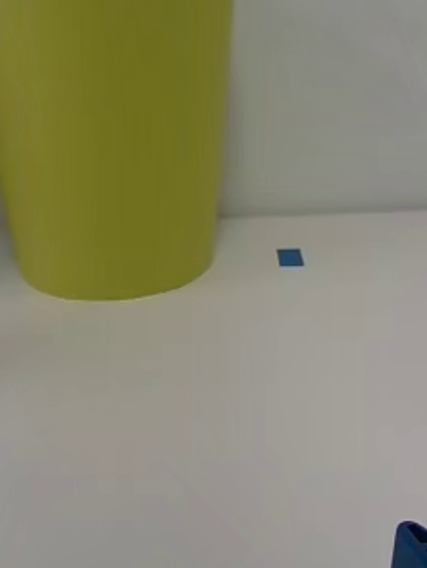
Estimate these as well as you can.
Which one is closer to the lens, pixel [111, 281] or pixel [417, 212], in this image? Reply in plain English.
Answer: Pixel [111, 281].
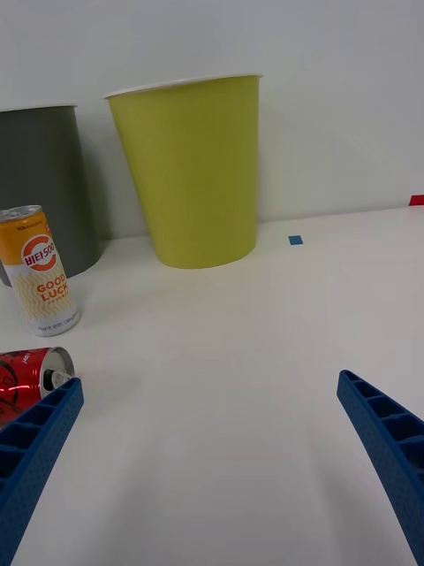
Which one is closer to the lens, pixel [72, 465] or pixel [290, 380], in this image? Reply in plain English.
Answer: Pixel [72, 465].
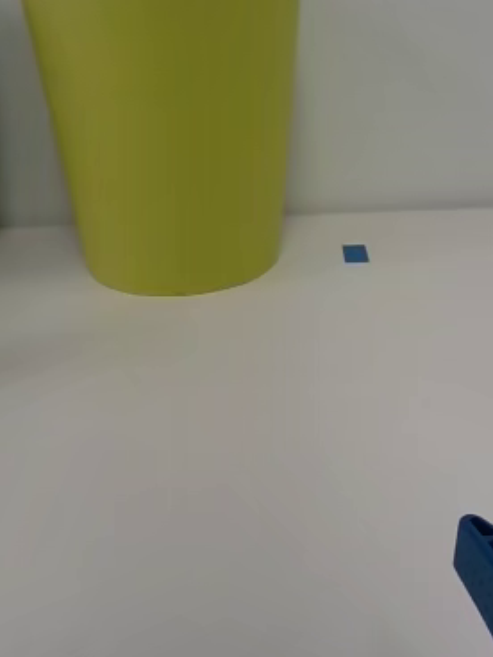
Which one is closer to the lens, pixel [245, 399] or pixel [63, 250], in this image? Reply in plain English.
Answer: Pixel [245, 399].
